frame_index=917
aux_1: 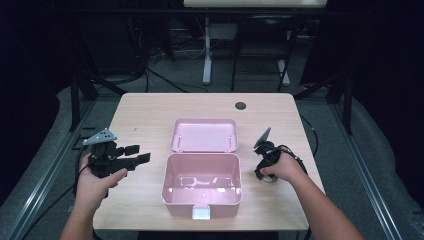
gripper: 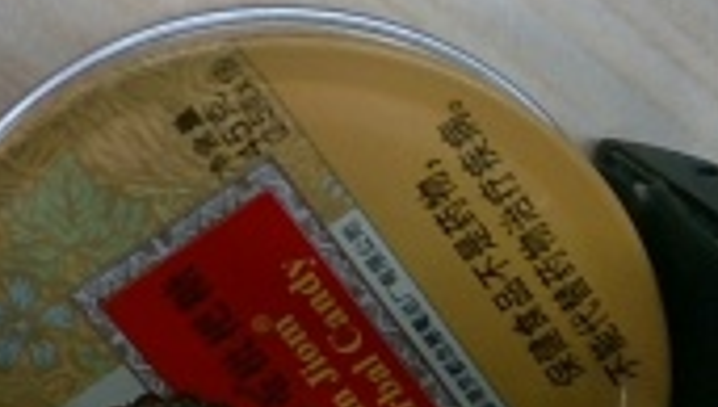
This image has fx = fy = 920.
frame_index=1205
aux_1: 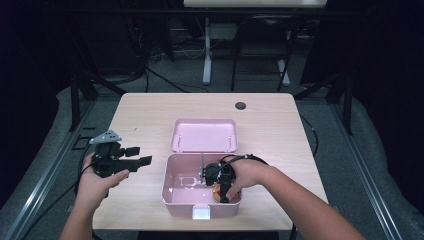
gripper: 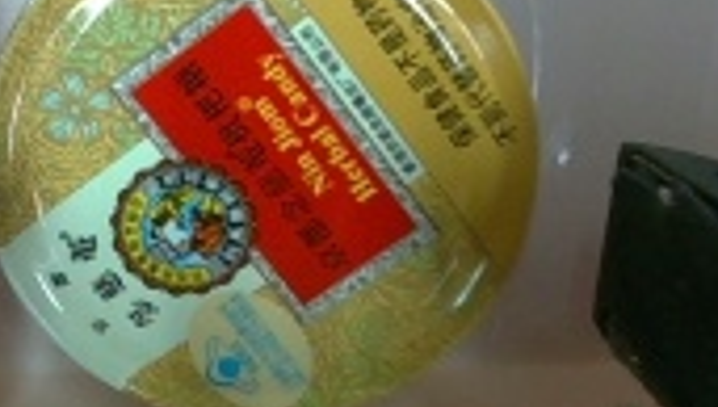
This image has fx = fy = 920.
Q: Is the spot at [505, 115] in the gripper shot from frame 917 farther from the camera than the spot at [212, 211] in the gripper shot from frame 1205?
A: no
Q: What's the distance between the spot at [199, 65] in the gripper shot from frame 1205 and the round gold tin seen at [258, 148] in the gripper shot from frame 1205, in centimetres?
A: 1.3 cm
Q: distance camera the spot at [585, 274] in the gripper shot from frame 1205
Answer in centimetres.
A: 15.2 cm
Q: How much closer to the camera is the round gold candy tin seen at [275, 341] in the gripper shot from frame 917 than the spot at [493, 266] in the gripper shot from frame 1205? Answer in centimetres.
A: 4.3 cm
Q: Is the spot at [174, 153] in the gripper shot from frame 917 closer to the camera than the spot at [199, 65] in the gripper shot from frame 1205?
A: yes
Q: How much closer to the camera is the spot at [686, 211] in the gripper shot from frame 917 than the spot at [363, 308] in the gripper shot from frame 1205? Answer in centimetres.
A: 3.9 cm
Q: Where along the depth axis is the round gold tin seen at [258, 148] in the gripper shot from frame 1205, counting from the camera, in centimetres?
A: 11.2 cm
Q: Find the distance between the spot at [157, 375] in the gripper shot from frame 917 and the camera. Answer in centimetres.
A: 7.7 cm
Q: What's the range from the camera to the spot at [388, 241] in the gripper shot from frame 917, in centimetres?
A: 7.0 cm
